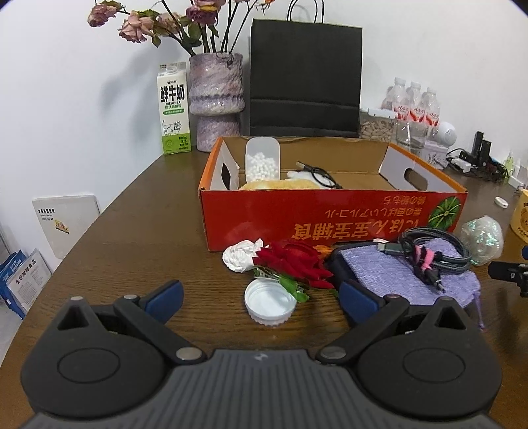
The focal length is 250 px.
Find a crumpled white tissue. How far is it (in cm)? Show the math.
Pixel: (240, 256)
Edge pixels: (239, 241), (249, 270)
Size in the image = √((249 - 239)² + (270 - 241)²) = 31 px
Actual size ≈ 3.0 cm
Distance = focal length × actual size / size in the image = 250 × 3.0 / 31 = 24.2 cm
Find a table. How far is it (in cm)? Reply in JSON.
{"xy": [132, 231], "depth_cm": 29.0}
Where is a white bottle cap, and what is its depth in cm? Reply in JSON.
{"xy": [270, 304], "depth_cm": 17.9}
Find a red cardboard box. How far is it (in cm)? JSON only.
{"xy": [330, 218], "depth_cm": 23.8}
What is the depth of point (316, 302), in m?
0.199
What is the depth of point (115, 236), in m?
0.280
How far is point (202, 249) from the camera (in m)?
0.262
